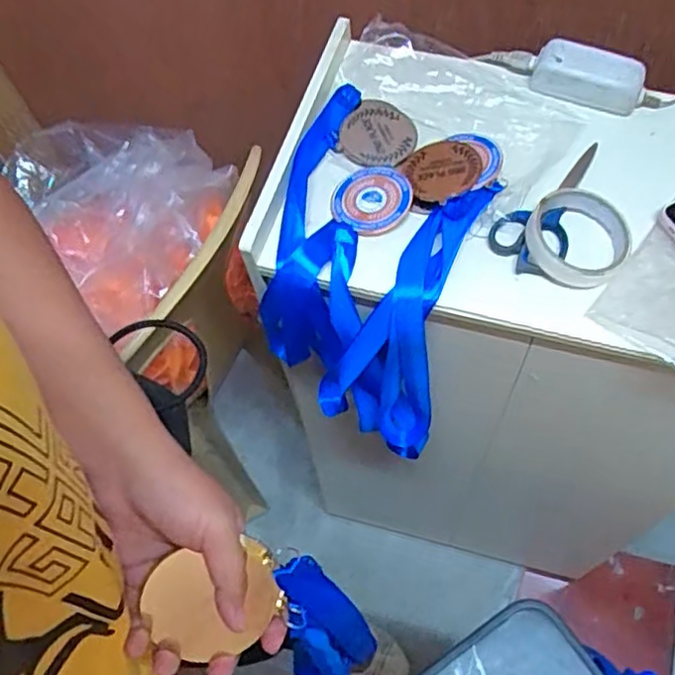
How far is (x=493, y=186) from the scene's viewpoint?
57.6 cm

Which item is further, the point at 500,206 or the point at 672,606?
the point at 672,606

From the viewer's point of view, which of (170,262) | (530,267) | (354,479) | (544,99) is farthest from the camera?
(354,479)

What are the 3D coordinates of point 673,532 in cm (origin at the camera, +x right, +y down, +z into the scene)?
(65.2, 37.9, 121.0)

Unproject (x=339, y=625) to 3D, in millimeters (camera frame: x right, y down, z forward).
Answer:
(2, 198, 443)

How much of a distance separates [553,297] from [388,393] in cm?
19.9

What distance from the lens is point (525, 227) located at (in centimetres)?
55.7

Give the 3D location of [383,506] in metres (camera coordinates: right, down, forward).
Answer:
(0.076, 0.279, 1.062)

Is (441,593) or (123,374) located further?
(441,593)

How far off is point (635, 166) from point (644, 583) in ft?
2.834

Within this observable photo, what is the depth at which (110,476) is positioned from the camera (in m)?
0.369

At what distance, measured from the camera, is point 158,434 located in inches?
14.99

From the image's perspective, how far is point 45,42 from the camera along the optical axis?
1272 millimetres

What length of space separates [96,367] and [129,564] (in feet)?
0.385

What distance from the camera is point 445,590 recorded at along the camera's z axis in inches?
46.62

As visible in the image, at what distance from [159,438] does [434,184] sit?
1.154ft

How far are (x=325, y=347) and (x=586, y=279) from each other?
24.6 centimetres

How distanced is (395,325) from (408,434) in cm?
17.8

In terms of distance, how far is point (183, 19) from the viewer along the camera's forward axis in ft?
3.772

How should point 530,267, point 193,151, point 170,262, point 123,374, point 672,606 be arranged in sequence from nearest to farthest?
point 123,374
point 530,267
point 170,262
point 193,151
point 672,606

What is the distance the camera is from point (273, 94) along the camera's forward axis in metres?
1.126

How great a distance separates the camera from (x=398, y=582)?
1.212 meters

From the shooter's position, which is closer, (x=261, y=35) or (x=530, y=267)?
(x=530, y=267)
